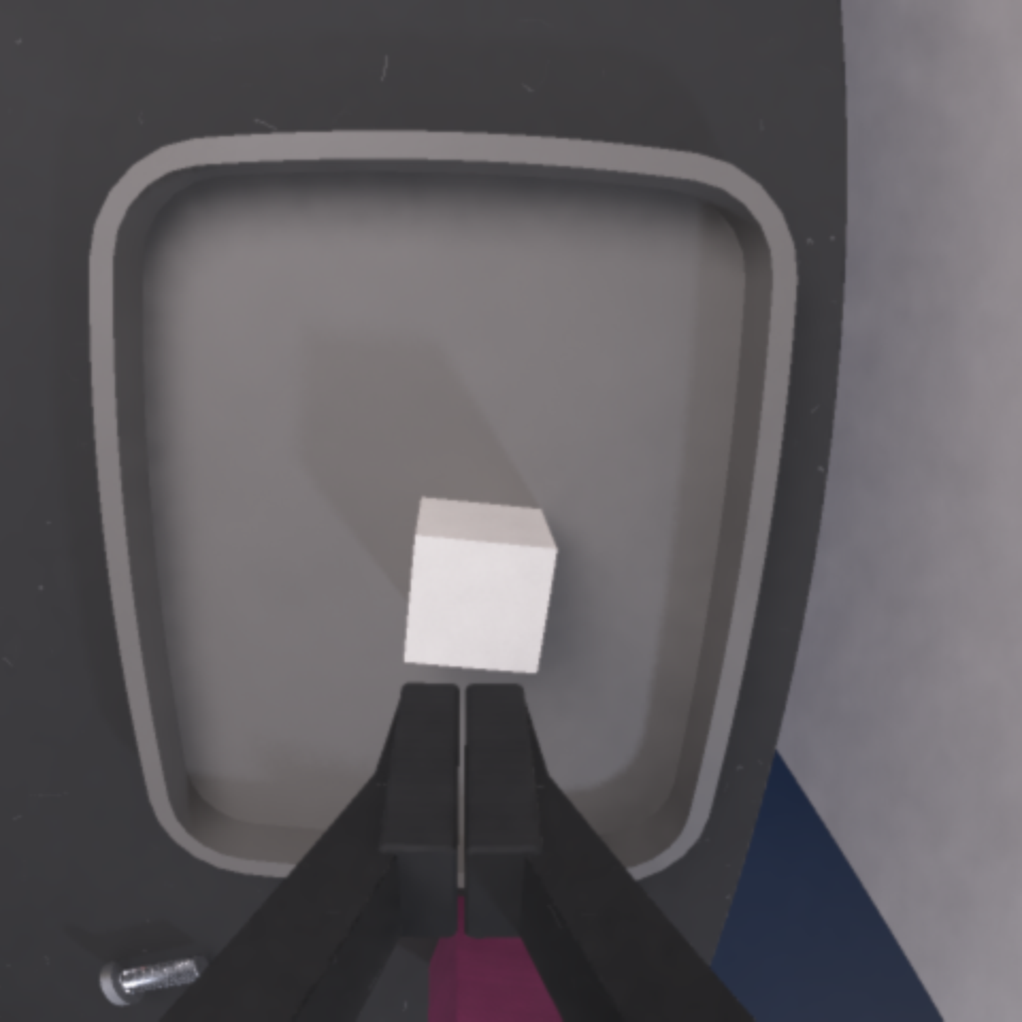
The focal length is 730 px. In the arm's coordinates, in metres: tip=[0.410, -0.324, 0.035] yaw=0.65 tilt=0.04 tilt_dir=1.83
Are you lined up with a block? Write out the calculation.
Block: at (480, 586)
Going straight down, the gripper lands at: (459, 595)
Error right in the image ≈ 0.005 m
Error up in the image ≈ 0.002 m
Image right, in the arm's axes = (cos(yaw), sin(yaw)) = (cos(0.65), sin(0.65)) = (0.796, 0.605)
Image up, in the arm's axes = (-sin(yaw), cos(yaw)) = (-0.605, 0.796)
Move = error right × image right + error up × image up = 0.005 × (0.796, 0.605) + 0.002 × (-0.605, 0.796) = (0.003, 0.005) m
Goal = tip + move = (0.410, -0.324) + (0.003, 0.005) = (0.413, -0.319) m
Length of the move = √(0.003² + 0.005²) = 0.006 m
Lined up (within 0.02 m)? 0.006 < 0.02, so yes
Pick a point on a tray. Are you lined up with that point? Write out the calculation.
Tray: at (403, 382)
Going straight down, the gripper lands at: (459, 595)
Error right in the image ≈ -0.013 m
Error up in the image ≈ 0.042 m
Image right, in the arm's axes = (cos(yaw), sin(yaw)) = (cos(0.65), sin(0.65)) = (0.796, 0.605)
Image up, in the arm's axes = (-sin(yaw), cos(yaw)) = (-0.605, 0.796)
Move = error right × image right + error up × image up = -0.013 × (0.796, 0.605) + 0.042 × (-0.605, 0.796) = (-0.036, 0.026) m
Goal = tip + move = (0.410, -0.324) + (-0.036, 0.026) = (0.374, -0.298) m
Length of the move = √((-0.036)² + 0.026²) = 0.044 m
Lined up (within 0.02 m)? 0.044 ≥ 0.02, so no
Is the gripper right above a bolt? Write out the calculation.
Bolt: at (133, 980)
Going straight down, the gripper lands at: (459, 595)
Error right in the image ≈ -0.126 m
Error up in the image ≈ -0.177 m
Image right, in the arm's axes = (cos(yaw), sin(yaw)) = (cos(0.65), sin(0.65)) = (0.796, 0.605)
Image up, in the arm's axes = (-sin(yaw), cos(yaw)) = (-0.605, 0.796)
Move = error right × image right + error up × image up = -0.126 × (0.796, 0.605) + (-0.177) × (-0.605, 0.796) = (0.007, -0.217) m
Goal = tip + move = (0.410, -0.324) + (0.007, -0.217) = (0.417, -0.541) m
Length of the move = √(0.007² + (-0.217)²) = 0.217 m
Lined up (within 0.02 m)? 0.217 ≥ 0.02, so no
